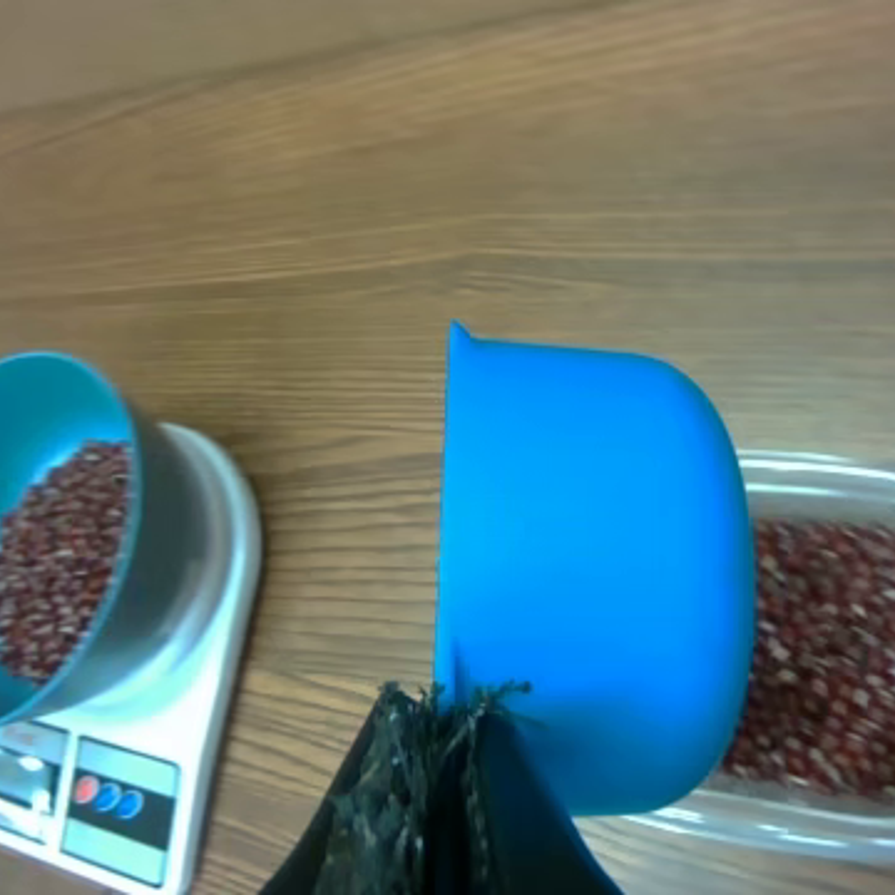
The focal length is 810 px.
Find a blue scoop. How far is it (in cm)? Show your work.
Location: (595, 587)
Edge pixels: (441, 566), (752, 579)
Span in pixels = sqrt((752 - 441)^2 + (579 - 566)^2) = 311 px
Actual span: about 4.3 cm
Distance = focal length * actual span / span in pixels = 810 * 4.3 / 311 = 11.2 cm
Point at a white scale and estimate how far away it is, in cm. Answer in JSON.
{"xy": [85, 779], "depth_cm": 39.1}
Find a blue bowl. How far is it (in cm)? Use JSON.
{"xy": [36, 401], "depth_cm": 40.0}
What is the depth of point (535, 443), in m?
0.116
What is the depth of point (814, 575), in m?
0.278
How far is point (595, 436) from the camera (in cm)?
11.7
